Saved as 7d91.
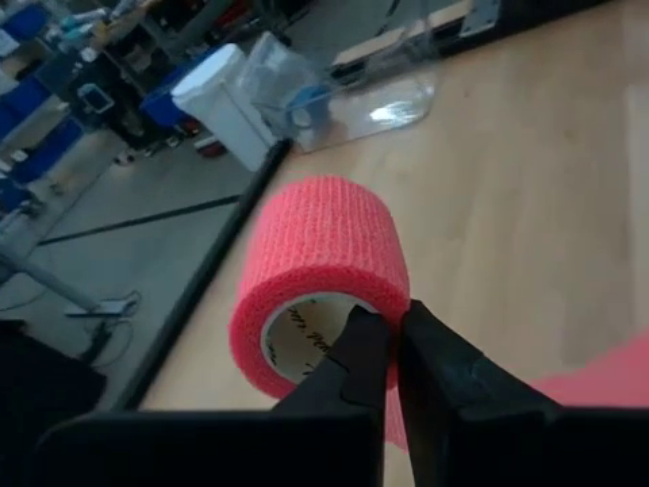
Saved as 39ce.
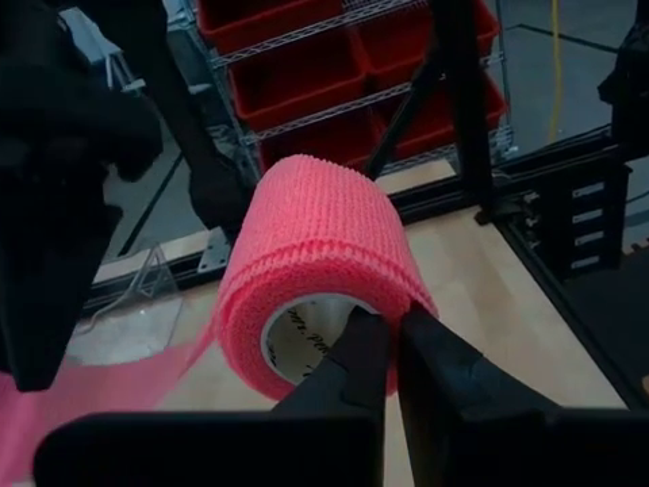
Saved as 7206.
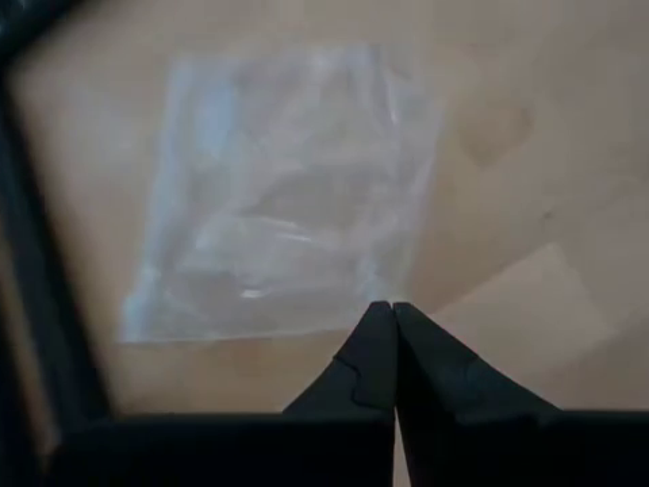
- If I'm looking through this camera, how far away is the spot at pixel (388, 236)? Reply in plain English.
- Looks like 0.21 m.
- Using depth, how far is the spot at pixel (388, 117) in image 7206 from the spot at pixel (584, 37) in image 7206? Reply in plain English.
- Straight line: 0.10 m.
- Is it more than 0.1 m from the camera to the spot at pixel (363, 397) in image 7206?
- No
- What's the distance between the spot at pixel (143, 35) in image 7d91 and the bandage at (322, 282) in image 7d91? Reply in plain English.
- approx 4.05 m
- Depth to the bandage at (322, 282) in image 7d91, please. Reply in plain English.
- The bandage at (322, 282) in image 7d91 sits about 0.09 m away.
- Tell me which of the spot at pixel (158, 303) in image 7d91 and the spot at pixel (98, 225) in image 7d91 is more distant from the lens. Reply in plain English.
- The spot at pixel (98, 225) in image 7d91 is deeper.
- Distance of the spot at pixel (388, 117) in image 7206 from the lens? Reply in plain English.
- About 0.22 m from the camera.
